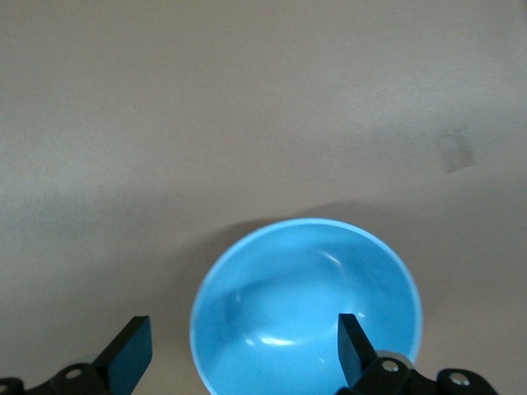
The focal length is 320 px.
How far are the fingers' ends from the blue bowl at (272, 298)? The gap is 2.4 in.
